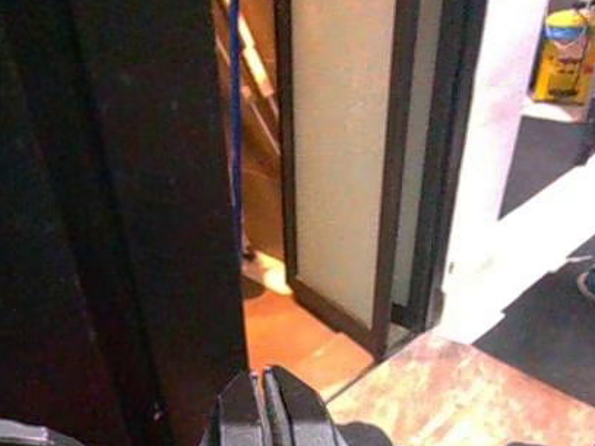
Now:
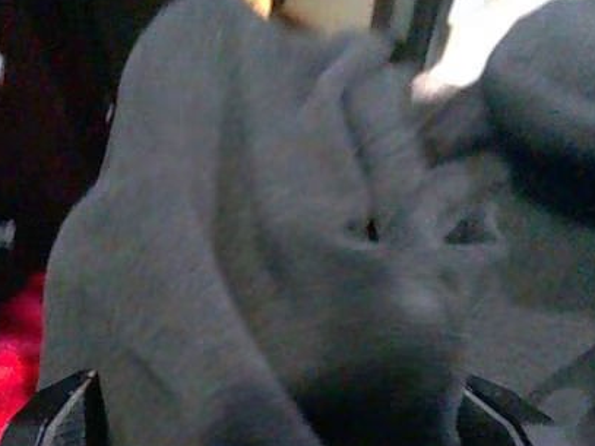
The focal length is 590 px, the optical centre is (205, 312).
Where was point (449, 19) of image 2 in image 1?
[442, 288]
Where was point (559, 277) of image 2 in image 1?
out of view
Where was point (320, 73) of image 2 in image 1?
out of view
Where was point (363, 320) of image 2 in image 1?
out of view
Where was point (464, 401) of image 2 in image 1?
out of view
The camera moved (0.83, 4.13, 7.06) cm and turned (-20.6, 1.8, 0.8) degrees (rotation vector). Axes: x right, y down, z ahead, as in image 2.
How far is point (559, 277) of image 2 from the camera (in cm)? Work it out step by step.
In image 1: out of view, so can't triangulate
Depth by eye ≈ 10.8 cm
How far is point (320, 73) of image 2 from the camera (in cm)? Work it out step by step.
In image 1: out of view, so can't triangulate
Depth by eye ≈ 12.5 cm
